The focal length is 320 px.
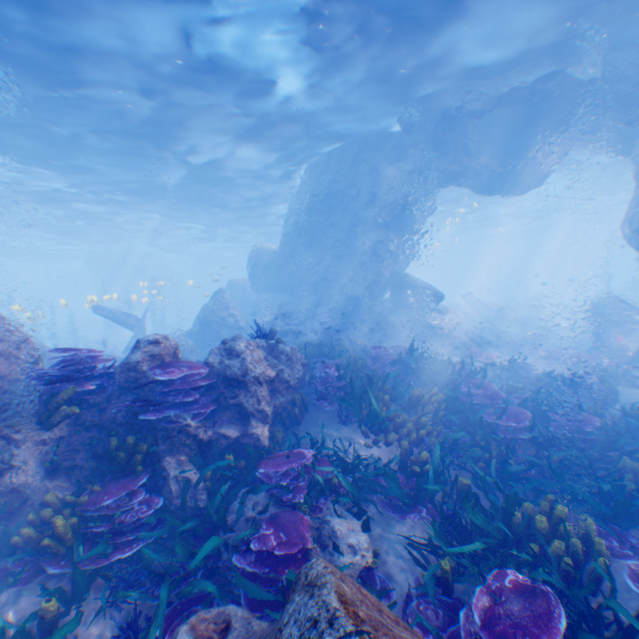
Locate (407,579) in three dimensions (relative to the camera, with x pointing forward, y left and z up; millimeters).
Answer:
(4676, -1293, -3806)

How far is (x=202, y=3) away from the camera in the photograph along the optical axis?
30.1 ft

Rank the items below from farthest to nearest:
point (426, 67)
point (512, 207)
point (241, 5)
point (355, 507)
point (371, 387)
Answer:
point (512, 207)
point (426, 67)
point (241, 5)
point (371, 387)
point (355, 507)

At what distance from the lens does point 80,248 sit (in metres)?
42.0

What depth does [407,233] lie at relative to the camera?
1889 cm

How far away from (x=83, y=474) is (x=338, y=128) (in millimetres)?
17227

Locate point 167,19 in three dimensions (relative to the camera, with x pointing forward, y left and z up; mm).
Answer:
(9609, 4579, 9024)

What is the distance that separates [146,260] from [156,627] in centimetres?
5139

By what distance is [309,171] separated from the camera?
20188 millimetres

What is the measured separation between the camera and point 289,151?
18.5 metres

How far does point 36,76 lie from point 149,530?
15779 mm

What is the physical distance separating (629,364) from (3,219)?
4498cm

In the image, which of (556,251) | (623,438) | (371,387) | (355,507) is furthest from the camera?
(556,251)

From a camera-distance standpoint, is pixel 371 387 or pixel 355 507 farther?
pixel 371 387

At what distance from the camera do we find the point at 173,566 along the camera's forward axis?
14.6 feet

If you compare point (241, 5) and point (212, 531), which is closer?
point (212, 531)

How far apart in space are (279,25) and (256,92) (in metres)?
3.39

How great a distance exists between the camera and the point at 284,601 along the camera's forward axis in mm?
3625

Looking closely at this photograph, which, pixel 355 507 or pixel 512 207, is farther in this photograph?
pixel 512 207

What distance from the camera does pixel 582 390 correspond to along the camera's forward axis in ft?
36.4

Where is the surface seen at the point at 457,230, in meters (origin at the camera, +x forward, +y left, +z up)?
(44.84, -19.41, 12.54)

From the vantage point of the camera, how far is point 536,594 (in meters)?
3.40

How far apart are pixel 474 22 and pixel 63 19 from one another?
41.5 ft
